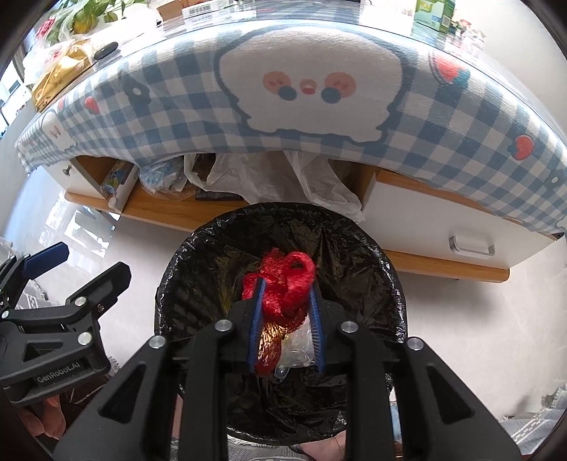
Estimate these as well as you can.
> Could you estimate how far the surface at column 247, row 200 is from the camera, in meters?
It's roughly 0.302 meters from the lens.
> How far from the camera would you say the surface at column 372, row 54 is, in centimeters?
Roughly 7.3 centimeters.
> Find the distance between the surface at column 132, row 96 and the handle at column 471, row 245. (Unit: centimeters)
approx 44.1 centimeters
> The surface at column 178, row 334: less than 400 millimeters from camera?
yep
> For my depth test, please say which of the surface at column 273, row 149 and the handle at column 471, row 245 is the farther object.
The handle at column 471, row 245, by depth.
